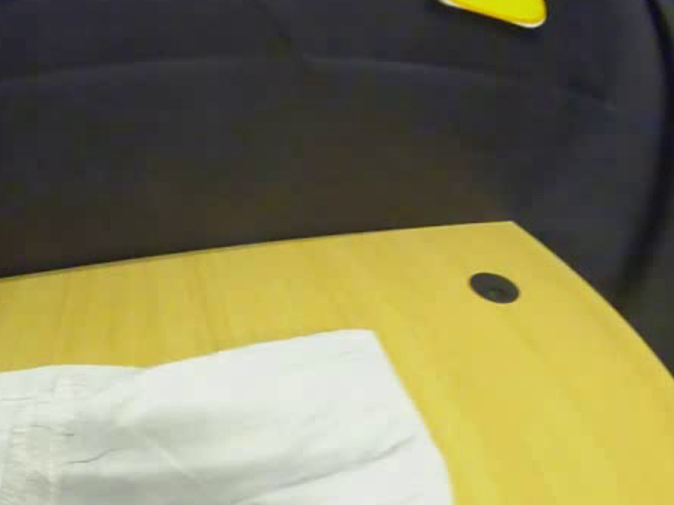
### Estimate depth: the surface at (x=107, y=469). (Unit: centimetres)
Roughly 21 cm

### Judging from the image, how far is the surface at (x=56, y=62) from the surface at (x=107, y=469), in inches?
Roughly 13 in

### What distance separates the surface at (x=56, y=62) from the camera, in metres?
Roughly 0.31 m

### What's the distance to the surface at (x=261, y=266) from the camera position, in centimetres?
Roughly 46 cm

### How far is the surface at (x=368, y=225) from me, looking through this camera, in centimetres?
Roughly 53 cm

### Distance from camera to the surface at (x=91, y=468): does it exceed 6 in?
Yes

